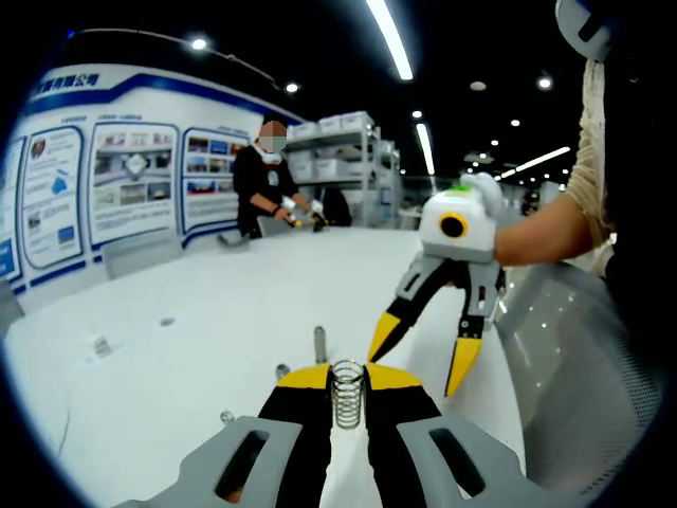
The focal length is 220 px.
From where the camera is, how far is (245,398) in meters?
0.210

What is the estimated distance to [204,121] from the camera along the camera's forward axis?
5.626 ft

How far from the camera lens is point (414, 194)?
5.659 metres

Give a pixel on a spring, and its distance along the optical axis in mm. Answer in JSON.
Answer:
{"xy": [348, 397], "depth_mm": 104}

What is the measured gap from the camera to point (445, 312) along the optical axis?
0.412 metres

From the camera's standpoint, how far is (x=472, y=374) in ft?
0.775

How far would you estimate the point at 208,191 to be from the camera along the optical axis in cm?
201.1

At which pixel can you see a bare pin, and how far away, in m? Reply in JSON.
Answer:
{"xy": [319, 343], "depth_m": 0.272}

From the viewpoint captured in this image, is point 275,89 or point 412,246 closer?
point 412,246

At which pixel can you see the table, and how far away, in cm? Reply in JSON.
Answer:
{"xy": [213, 319], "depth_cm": 38.4}

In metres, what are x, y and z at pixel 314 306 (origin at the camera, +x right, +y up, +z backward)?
(-0.058, -0.098, -0.458)

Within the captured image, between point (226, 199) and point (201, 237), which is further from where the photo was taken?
point (226, 199)

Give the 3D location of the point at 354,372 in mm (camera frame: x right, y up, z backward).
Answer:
(7, -60, -109)

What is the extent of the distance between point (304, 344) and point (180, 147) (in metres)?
2.306

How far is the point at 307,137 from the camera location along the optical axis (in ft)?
7.843

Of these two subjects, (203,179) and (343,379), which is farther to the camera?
(203,179)

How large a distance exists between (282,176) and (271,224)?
369 mm

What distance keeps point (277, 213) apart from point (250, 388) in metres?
1.302

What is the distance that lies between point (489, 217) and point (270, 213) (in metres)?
1.419

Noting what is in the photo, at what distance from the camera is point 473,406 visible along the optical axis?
183 mm
